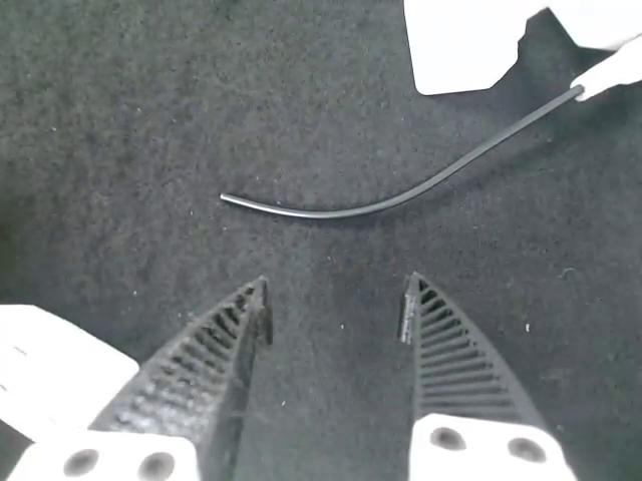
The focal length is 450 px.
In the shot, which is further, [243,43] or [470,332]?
[243,43]

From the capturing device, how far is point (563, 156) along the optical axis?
0.518ft

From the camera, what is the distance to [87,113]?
0.551ft

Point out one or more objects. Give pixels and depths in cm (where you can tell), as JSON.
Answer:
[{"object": "white socket block", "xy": [466, 41], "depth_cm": 15.1}, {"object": "thin black cable", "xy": [401, 200]}]

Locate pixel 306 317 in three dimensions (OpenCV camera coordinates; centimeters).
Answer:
(-0.3, 2.8, 15.3)

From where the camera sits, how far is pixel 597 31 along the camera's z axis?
0.145m

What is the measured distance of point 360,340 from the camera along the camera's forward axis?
0.151 m

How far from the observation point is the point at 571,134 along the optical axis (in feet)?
0.522

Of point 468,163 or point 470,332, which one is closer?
point 470,332

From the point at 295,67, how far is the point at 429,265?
0.280ft

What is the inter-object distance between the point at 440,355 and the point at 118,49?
0.156 m

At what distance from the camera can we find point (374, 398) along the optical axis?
14.8 cm

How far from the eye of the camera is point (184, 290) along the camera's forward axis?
157mm

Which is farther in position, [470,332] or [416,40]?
[416,40]

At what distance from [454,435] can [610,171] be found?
0.124m

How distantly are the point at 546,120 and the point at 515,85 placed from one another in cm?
1.6

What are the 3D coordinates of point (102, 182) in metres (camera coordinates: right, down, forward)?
(-0.076, -0.018, 0.164)

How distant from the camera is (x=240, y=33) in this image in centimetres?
16.9
